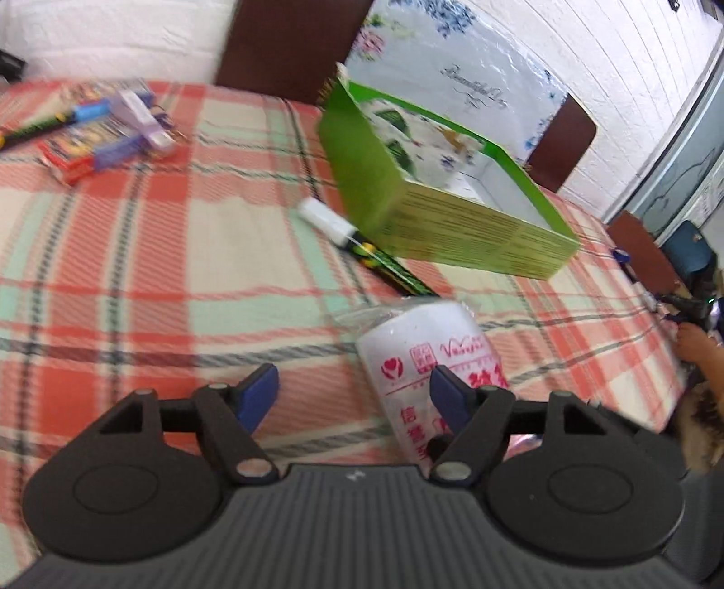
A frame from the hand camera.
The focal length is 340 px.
[INFO] the spot at (630, 265) distance from viewpoint: 73.9 cm
[INFO] white cap in frame: yes
[INFO] the spot at (118, 200)–the spot at (259, 254) distance: 10.8 cm
[INFO] can see the open green box: yes
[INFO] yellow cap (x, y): yellow cap not found
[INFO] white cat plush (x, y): not found
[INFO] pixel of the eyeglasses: not in view
